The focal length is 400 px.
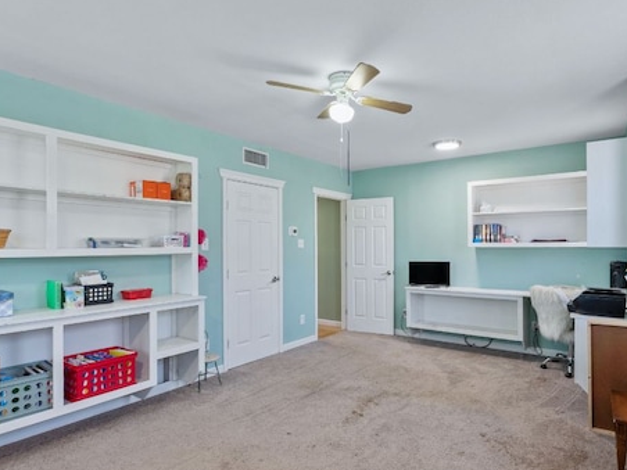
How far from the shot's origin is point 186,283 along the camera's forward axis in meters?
3.80

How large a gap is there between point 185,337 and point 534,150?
4.39m

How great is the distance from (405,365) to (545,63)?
3.15 meters

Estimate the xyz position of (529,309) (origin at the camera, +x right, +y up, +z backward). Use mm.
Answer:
(2614, -904, -4598)

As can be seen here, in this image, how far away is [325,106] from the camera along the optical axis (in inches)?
136

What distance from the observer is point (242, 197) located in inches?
181

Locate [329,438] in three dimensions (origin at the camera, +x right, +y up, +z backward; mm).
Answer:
(118, -1393, -2693)

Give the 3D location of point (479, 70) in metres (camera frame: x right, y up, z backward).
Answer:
(1.12, 1.11, -2.67)

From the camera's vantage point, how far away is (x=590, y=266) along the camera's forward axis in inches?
169

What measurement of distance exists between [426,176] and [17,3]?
455 cm

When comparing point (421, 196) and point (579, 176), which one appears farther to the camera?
point (421, 196)

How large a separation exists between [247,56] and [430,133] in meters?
2.28

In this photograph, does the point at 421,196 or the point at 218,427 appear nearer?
the point at 218,427

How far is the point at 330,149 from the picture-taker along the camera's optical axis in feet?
16.3

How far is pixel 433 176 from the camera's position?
5.50 m

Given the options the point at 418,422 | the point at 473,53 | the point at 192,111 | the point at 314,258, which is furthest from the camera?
the point at 314,258

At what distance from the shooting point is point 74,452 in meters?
2.69

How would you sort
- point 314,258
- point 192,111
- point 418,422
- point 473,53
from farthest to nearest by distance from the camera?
point 314,258 → point 192,111 → point 418,422 → point 473,53

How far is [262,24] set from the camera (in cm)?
224

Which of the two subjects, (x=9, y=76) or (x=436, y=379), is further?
(x=436, y=379)

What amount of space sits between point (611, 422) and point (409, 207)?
3.65 m

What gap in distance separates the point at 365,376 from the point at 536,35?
3187 millimetres

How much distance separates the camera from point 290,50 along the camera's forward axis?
2503 mm
